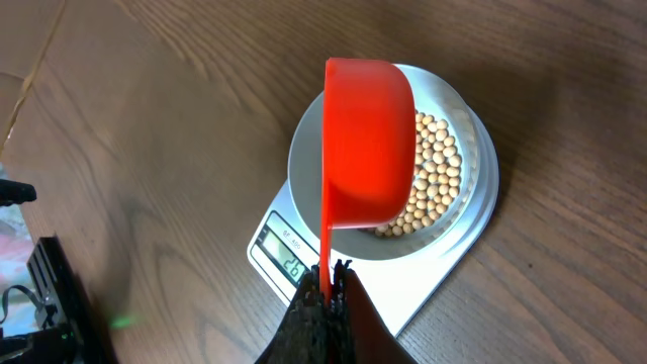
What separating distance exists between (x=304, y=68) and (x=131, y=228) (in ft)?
1.065

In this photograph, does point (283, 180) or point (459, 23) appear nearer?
point (459, 23)

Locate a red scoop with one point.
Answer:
(366, 143)

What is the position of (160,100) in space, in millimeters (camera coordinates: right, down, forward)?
(-223, -111, 455)

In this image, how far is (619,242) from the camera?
7.76 inches

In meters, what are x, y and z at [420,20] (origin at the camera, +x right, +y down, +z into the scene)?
(0.085, -0.136, 0.279)

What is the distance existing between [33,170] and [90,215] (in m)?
0.252

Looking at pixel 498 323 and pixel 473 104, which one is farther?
pixel 473 104

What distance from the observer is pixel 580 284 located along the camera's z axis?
0.667 ft

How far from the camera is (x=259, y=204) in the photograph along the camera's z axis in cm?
34.2

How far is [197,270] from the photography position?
1.229 feet

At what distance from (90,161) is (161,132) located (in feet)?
0.606

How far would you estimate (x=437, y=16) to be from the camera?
0.892 ft

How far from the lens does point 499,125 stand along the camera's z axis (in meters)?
0.238

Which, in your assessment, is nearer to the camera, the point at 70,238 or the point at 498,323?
the point at 498,323

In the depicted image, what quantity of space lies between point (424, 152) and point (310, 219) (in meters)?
0.086

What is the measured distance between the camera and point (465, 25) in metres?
0.259

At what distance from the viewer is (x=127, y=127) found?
0.488 meters
